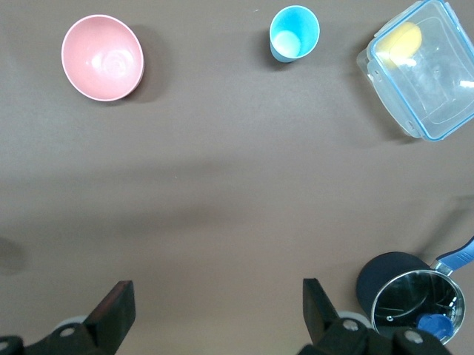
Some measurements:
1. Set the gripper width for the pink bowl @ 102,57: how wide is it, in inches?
5.2 inches
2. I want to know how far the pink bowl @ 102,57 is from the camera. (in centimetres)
50.3 centimetres
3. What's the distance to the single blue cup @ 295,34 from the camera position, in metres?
0.506 metres
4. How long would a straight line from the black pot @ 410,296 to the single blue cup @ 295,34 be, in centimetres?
55.5 centimetres
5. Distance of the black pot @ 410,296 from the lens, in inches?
22.5 inches
